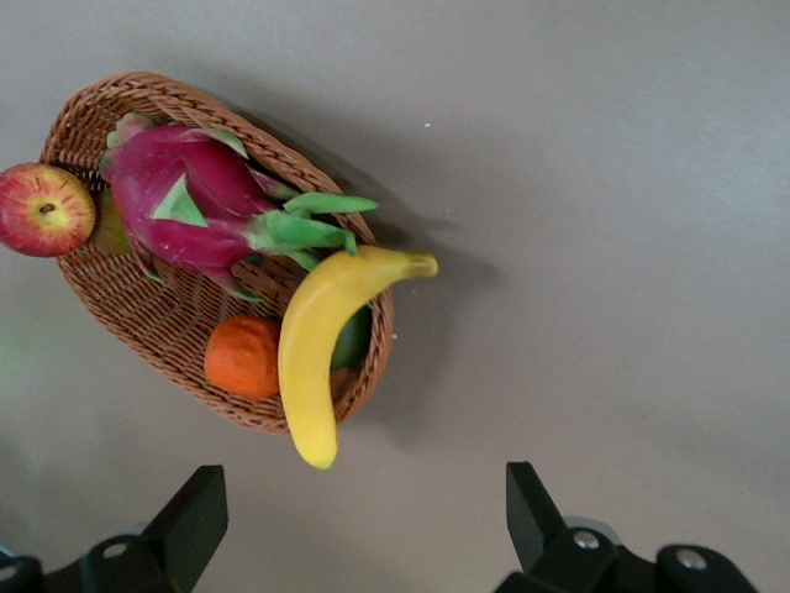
<question>If you edit the photo so the apple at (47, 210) and the banana trade places, would the apple then be on the right or left of the banana?</question>
<answer>Right</answer>
<question>If the apple were pushed farther away from the gripper in the camera view, which side of the gripper would it end up on, right or left?</question>
<answer>Left</answer>
